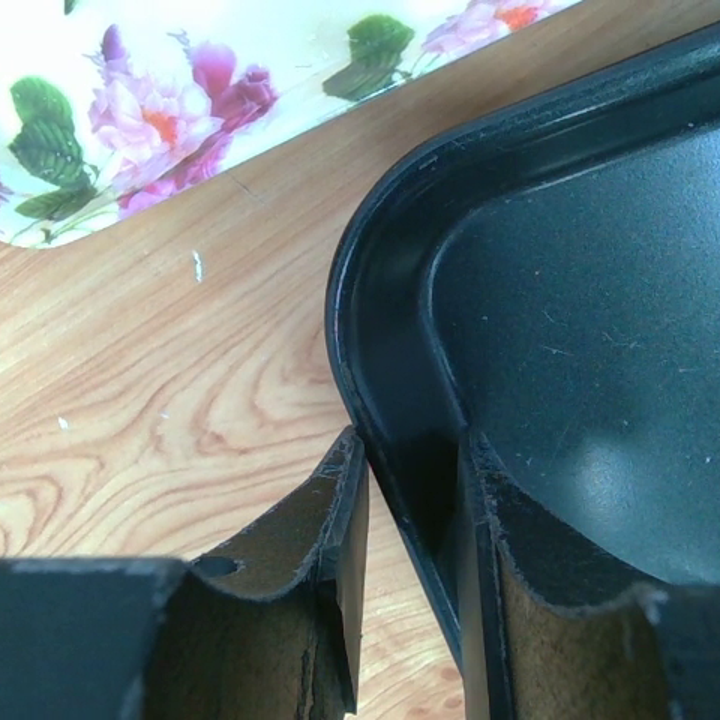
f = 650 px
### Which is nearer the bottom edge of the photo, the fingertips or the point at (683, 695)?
The point at (683, 695) is nearer the bottom of the photo than the fingertips.

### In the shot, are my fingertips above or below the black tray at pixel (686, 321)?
The fingertips appear below the black tray at pixel (686, 321) in the shot.

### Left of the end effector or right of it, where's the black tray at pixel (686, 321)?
Looks like right.

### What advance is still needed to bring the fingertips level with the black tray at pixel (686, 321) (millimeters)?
It's 12 mm.

